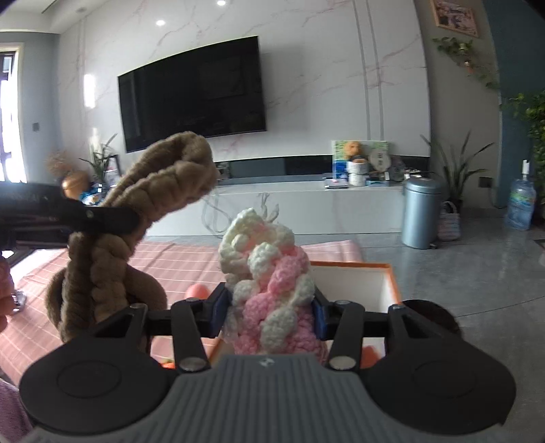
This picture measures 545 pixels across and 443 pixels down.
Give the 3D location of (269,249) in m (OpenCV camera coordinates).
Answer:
(0.000, 0.010, 0.127)

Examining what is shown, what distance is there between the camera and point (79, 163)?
2084 millimetres

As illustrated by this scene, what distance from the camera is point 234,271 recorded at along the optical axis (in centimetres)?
13.3

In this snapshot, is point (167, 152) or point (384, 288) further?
point (384, 288)

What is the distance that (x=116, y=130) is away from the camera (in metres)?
1.866

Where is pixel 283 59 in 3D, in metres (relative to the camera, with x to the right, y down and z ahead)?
(0.099, -1.145, 1.442)

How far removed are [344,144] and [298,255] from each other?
5.372 ft

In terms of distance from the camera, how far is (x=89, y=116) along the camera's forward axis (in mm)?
1849

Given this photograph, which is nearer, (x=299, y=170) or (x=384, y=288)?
(x=384, y=288)

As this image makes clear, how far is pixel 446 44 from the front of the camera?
44.52 inches

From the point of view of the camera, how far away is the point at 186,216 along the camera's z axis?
1755 millimetres

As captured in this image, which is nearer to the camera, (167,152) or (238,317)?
(238,317)

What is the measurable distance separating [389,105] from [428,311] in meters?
1.410

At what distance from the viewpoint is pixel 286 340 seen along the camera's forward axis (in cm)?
10.8

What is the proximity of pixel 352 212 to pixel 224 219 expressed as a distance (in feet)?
2.762

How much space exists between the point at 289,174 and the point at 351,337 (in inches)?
69.42

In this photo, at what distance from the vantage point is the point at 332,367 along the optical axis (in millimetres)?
61

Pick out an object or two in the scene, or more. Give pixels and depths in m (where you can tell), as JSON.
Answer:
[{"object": "water jug", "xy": [521, 204]}, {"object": "grey metal bin", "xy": [421, 211], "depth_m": 1.250}, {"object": "grey TV cabinet", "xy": [307, 204], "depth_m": 1.580}, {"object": "wall TV", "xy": [194, 91], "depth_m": 1.537}]
